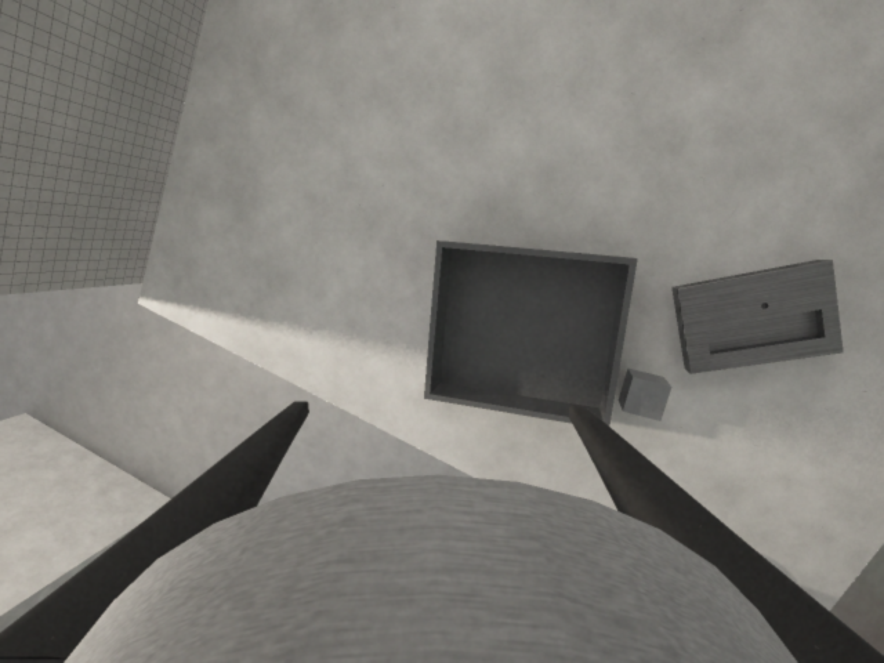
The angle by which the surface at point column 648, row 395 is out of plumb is 90°.
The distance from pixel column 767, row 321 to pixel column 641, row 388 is 0.120 meters.
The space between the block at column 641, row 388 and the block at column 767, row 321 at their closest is 0.019 meters.
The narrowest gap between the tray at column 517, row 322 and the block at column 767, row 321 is 0.039 meters.
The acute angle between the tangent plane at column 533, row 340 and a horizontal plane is 0°.
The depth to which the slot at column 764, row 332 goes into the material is 0.011 meters.
